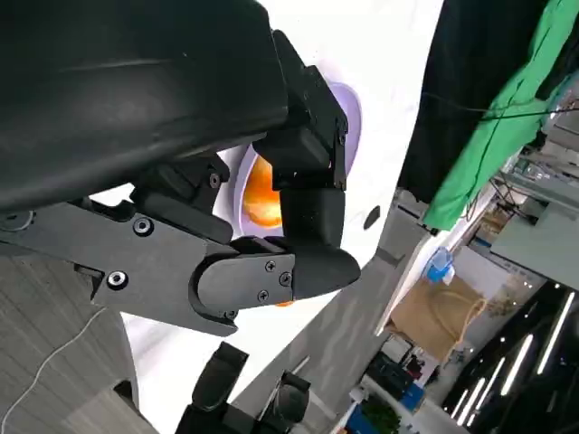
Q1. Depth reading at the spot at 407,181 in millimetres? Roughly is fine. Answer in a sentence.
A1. The spot at 407,181 sits about 913mm away.

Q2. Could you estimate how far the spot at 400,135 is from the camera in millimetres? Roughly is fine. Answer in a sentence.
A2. The camera is 606mm from the spot at 400,135.

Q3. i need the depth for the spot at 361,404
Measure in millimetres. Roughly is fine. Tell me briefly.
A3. About 3964mm.

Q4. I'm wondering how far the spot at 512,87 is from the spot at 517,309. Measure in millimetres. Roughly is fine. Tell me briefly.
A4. Looks like 4519mm.

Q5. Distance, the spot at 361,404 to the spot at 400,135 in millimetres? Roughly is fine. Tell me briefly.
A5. 4076mm

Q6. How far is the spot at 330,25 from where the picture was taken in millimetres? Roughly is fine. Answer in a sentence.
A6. It's roughly 329mm from the lens.

